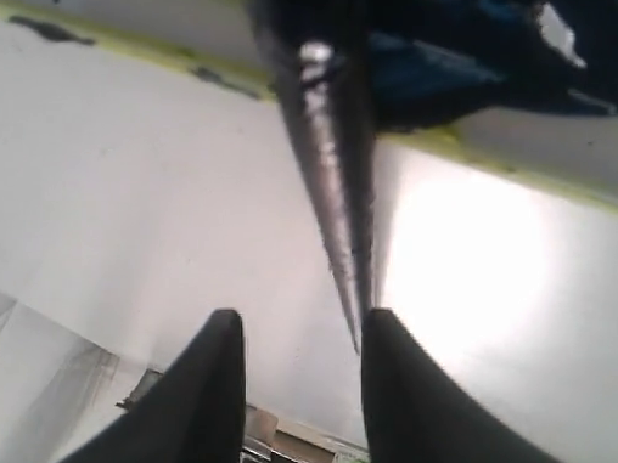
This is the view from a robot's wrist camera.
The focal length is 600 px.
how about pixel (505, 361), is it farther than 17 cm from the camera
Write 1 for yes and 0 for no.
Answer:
1
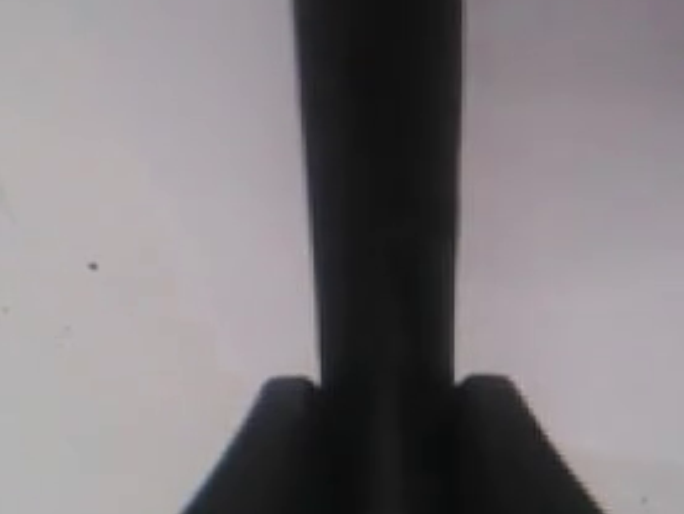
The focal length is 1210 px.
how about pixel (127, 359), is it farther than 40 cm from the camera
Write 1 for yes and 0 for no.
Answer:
0
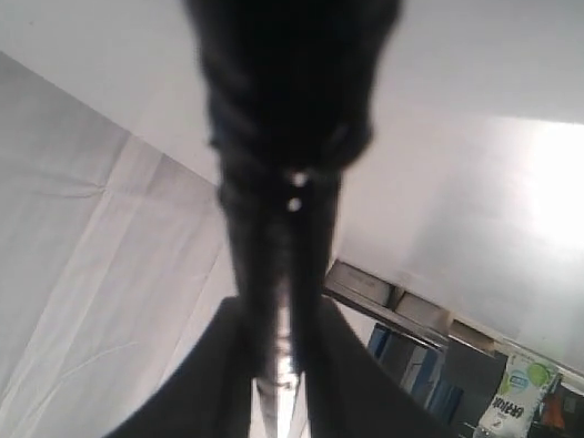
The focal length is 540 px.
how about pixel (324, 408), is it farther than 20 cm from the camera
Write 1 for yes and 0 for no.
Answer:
0
